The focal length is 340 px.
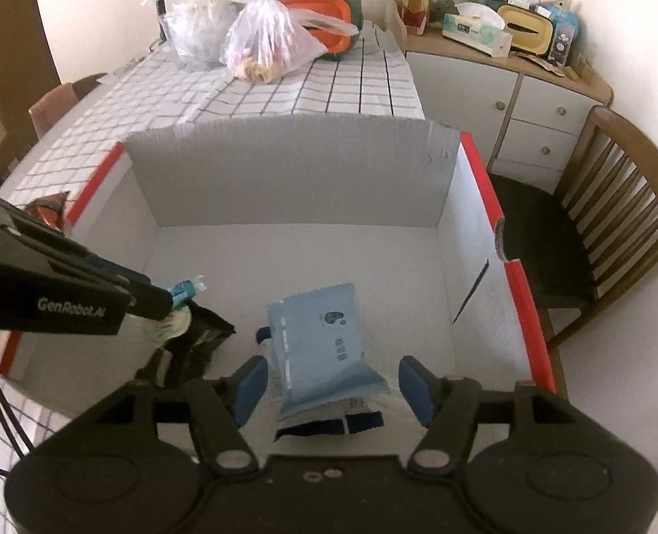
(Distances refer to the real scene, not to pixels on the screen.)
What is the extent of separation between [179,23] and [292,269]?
64.0cm

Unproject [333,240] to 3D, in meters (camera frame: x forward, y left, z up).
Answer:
(0.291, -0.004, 0.023)

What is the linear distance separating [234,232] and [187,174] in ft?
0.23

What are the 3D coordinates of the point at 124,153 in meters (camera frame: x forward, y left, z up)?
(0.230, 0.170, 0.097)

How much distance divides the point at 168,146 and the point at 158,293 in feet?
0.45

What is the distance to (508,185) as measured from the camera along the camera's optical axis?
2.767ft

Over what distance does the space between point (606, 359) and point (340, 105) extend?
2.910 ft

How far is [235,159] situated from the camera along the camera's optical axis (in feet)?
0.82

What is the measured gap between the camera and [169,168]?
253 mm

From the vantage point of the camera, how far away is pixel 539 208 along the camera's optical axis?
2.608 feet

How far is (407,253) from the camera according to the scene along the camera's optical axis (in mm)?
280

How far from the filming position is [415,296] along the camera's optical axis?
25.6 cm

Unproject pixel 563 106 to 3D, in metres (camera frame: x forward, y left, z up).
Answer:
(0.635, -0.598, 0.425)

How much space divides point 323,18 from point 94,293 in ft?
1.88

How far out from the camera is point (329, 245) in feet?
0.94

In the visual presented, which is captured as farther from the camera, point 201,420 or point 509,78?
point 509,78

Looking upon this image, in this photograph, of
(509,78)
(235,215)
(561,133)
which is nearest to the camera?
(235,215)

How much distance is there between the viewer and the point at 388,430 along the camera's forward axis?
0.20 m

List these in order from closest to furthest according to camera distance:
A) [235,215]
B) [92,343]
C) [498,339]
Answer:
[498,339] → [92,343] → [235,215]

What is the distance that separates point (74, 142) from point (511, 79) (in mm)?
935

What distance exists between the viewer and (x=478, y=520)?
0.122 feet

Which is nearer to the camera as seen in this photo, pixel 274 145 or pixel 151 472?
pixel 151 472

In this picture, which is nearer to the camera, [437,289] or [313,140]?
[313,140]
